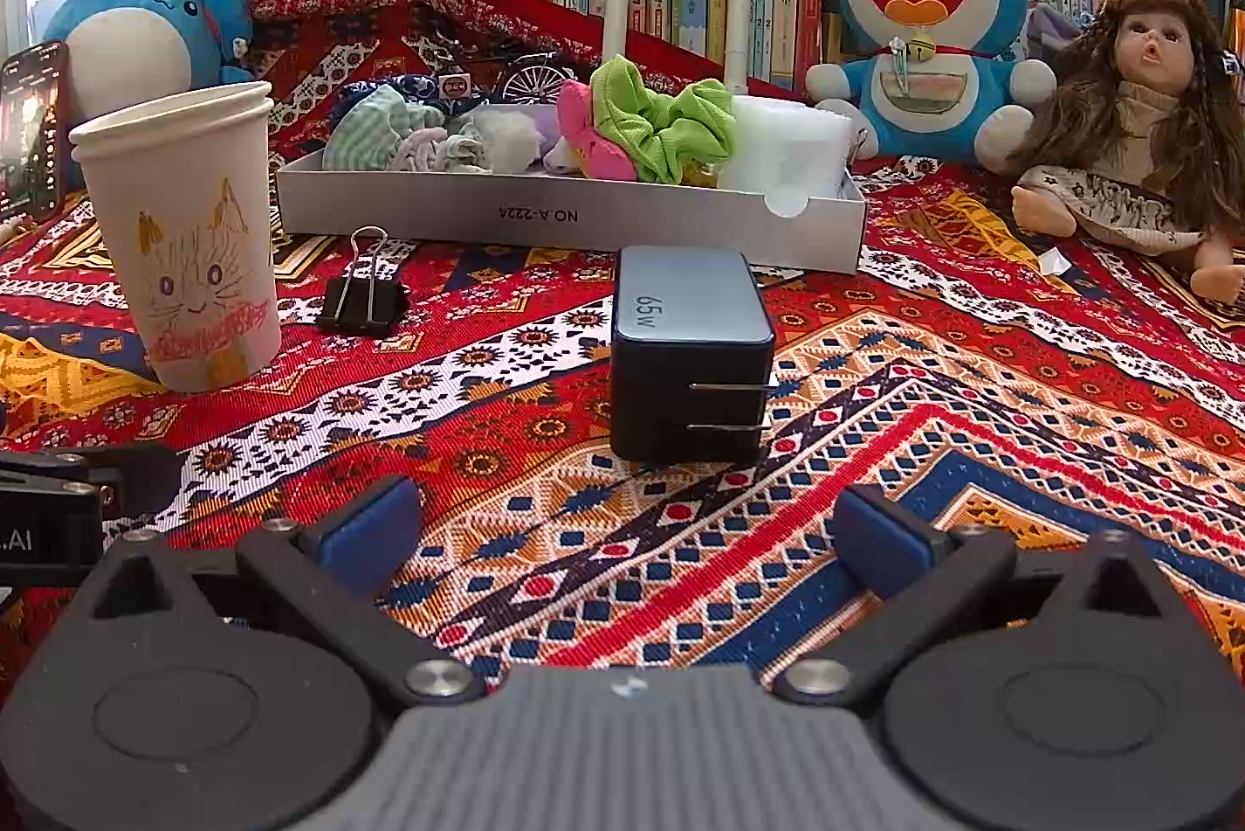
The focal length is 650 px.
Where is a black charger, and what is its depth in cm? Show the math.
Position in the image: (688, 359)
Edge pixels: (610, 355), (773, 355)
Apparent size = 773 - 610 = 163 px
Real size ≈ 4.1 cm
Depth = focal length × real size / apparent size = 650 × 4.1 / 163 = 16.3 cm
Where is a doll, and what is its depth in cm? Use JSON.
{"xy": [1146, 128], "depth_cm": 33.7}
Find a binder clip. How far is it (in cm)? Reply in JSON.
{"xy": [365, 298], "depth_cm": 23.3}
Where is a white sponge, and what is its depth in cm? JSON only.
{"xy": [784, 154], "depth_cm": 29.9}
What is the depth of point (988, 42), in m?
0.435
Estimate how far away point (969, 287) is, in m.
0.286
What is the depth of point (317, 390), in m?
0.194
